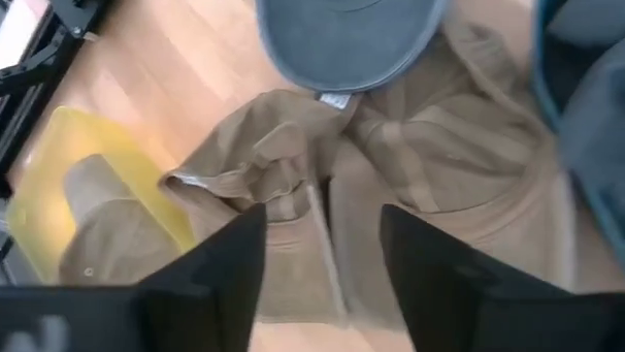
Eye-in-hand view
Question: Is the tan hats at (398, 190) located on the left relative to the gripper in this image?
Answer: nope

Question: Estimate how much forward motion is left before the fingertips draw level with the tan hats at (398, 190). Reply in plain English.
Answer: The forward offset of the tan hats at (398, 190) from the gripper's fingertips along the gripper's pointing direction is 0.176 metres.

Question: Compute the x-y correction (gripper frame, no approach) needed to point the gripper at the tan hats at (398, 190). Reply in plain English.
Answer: The alignment correction needed for the tan hats at (398, 190) in the gripper's frame is 0.083 metres right and 0.069 metres down.

